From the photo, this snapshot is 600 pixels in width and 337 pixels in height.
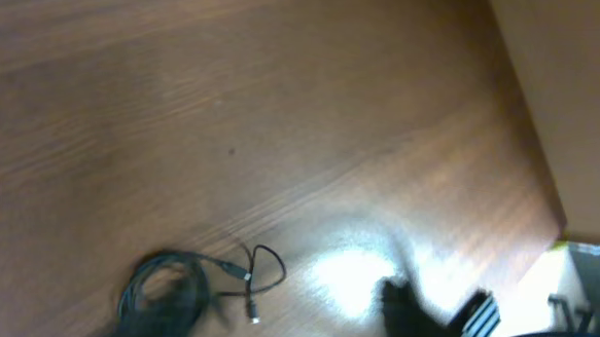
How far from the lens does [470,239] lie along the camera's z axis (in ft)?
2.037

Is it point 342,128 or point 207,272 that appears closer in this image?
point 207,272

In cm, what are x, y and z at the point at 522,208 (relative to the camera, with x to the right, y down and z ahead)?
(47.3, 8.5, 71.1)

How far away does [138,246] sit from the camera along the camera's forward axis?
1.168 feet

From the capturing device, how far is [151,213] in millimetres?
365

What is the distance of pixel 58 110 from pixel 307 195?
0.302 metres

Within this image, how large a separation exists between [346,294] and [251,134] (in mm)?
264

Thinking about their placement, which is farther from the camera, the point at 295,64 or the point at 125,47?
the point at 295,64

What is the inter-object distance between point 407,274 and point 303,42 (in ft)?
1.295

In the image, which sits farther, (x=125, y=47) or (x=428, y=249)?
(x=428, y=249)

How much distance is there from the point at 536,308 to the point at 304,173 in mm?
2386

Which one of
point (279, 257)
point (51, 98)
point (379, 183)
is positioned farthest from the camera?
point (379, 183)

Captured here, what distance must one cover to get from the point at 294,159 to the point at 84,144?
24.5cm

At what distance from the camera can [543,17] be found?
2.178 feet

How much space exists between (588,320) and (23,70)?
326.6 cm

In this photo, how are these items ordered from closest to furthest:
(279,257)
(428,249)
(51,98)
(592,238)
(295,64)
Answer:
1. (51,98)
2. (279,257)
3. (295,64)
4. (428,249)
5. (592,238)

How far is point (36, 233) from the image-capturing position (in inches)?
12.37

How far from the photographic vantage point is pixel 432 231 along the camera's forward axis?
0.573m

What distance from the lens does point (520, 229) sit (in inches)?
27.57

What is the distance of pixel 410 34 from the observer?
0.590m

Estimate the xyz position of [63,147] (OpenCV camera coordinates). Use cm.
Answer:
(-23.9, -2.1, 33.1)

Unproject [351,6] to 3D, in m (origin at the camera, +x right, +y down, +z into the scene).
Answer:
(0.081, -0.257, 0.532)

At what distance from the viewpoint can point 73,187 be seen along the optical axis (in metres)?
0.332
